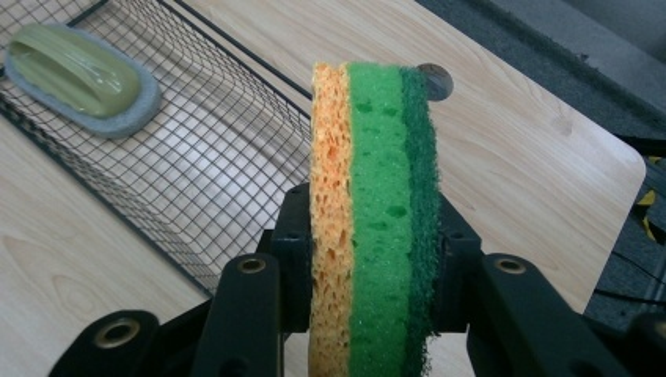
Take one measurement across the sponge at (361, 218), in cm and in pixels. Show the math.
Real span ≈ 2.8 cm
Edge pixels: (311, 218), (436, 219)
Apparent span = sqrt((436 - 311)^2 + (219 - 218)^2) = 125 px
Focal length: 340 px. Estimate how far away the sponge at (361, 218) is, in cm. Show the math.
Distance = focal length * real span / apparent span = 340 * 2.8 / 125 = 7.6 cm
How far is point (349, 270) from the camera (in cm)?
7.3
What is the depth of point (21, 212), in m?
0.296
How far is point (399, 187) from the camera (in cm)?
7.4
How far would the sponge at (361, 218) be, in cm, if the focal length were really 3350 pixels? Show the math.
Distance = focal length * real span / apparent span = 3350 * 2.8 / 125 = 75.0 cm
